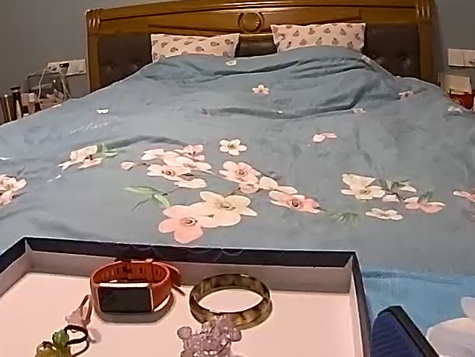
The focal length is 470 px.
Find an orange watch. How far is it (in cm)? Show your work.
Pixel: (125, 286)
Endpoints: (91, 288), (178, 285)
Apparent span = sqrt((178 - 91)^2 + (288 - 285)^2) = 87 px
True span: about 7.0 cm
Distance from the camera = focal length * true span / apparent span = 470 * 7.0 / 87 = 37.8 cm
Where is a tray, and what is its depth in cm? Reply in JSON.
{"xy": [309, 356], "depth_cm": 28.9}
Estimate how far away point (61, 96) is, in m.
2.645
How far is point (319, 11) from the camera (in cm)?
208.4
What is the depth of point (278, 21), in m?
2.150
